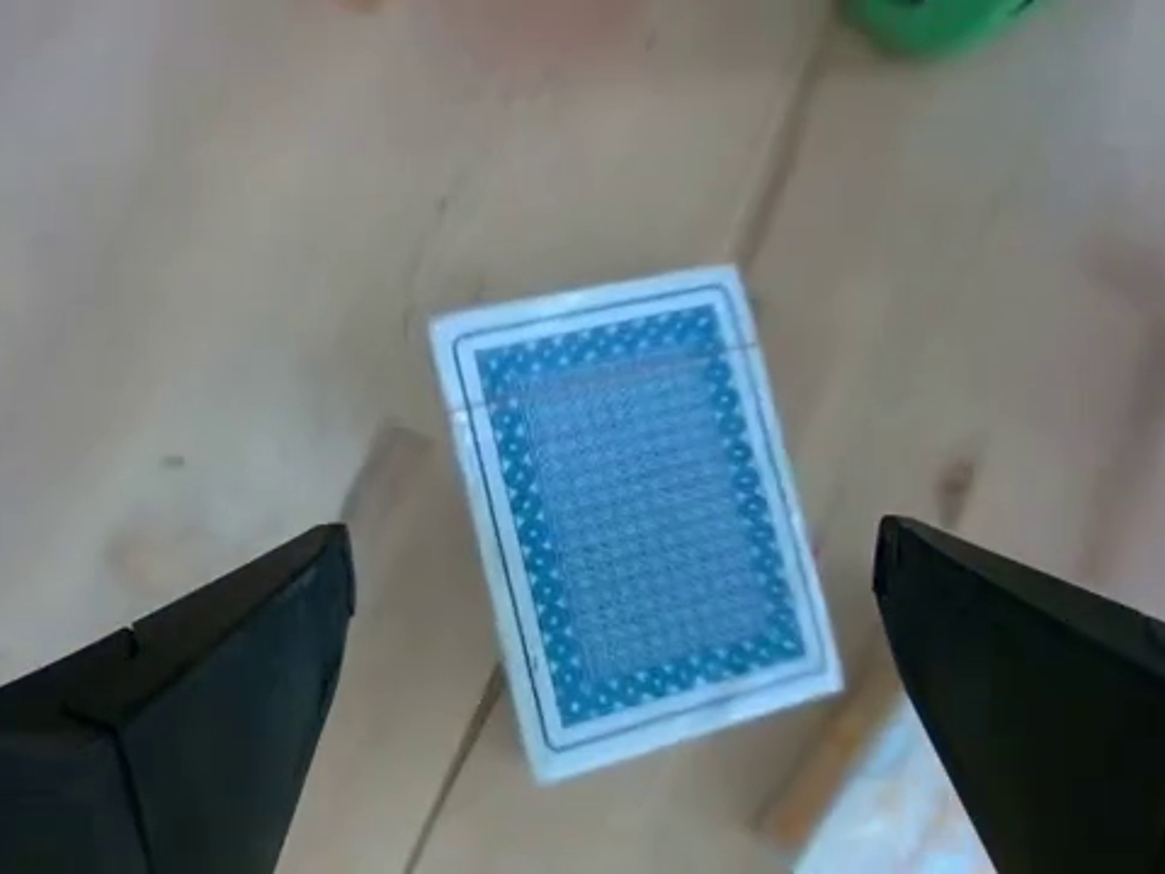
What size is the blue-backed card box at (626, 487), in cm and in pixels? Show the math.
Real size ~ 9.0 cm
Edge pixels: (577, 293), (691, 740)
Apparent size = sqrt((691 - 577)**2 + (740 - 293)**2) = 461 px
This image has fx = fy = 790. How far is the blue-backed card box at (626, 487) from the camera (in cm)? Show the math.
Distance = focal length * real size / apparent size = 790 * 9.0 / 461 = 15.4 cm
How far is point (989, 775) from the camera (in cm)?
8.3
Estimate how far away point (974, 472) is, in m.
0.19
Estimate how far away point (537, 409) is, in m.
0.15
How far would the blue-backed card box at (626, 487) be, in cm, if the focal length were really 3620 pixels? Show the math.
Distance = focal length * real size / apparent size = 3620 * 9.0 / 461 = 70.7 cm
